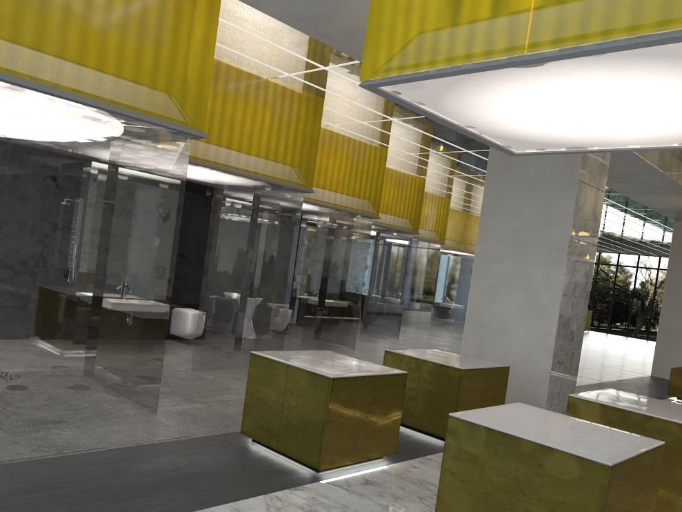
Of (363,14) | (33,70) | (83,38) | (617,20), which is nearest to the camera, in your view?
(617,20)

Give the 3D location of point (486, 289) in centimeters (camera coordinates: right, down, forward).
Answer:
(266, 64, 1219)

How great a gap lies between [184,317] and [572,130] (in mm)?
9337

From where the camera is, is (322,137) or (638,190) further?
(638,190)

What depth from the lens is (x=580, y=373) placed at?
20.6 metres

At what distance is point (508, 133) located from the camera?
24.8 feet

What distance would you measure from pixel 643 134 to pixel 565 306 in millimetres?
5002

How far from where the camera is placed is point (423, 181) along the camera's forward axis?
2261cm

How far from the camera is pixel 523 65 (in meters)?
5.24

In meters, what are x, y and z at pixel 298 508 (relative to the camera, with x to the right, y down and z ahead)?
(-0.41, 2.43, 5.69)

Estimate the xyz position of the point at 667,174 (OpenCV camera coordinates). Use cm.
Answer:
(718, -184, 1560)

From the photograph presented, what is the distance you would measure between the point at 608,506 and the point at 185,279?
35.9 ft

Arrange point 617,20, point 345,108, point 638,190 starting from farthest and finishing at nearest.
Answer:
point 638,190 → point 345,108 → point 617,20

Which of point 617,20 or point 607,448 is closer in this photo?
point 617,20

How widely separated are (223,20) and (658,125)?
5.88 m

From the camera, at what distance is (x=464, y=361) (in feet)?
32.1

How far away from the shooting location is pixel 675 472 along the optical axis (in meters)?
7.47

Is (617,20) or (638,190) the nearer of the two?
(617,20)

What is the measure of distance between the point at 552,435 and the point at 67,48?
20.3ft

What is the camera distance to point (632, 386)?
771 inches

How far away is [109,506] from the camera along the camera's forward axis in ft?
15.8

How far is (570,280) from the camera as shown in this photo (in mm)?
11651

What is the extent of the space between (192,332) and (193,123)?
7115 mm
